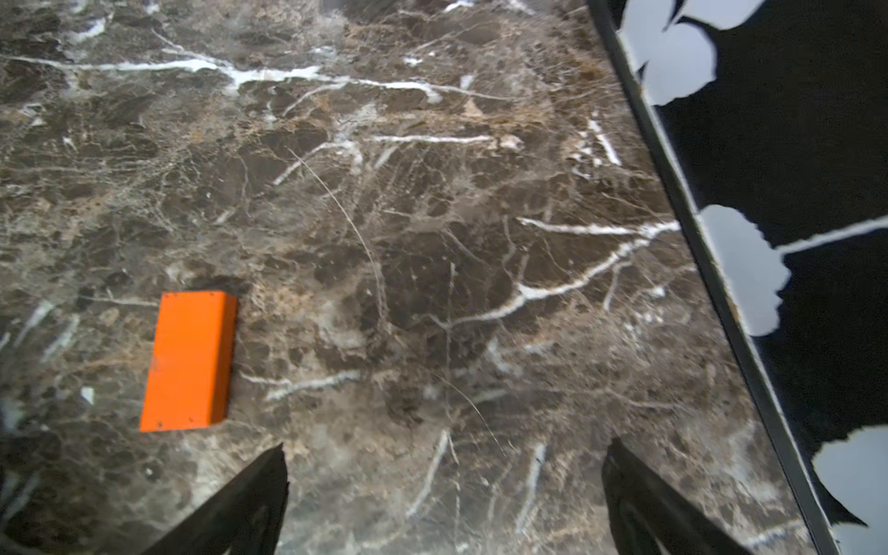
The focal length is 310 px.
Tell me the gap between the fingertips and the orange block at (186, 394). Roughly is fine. 126 mm
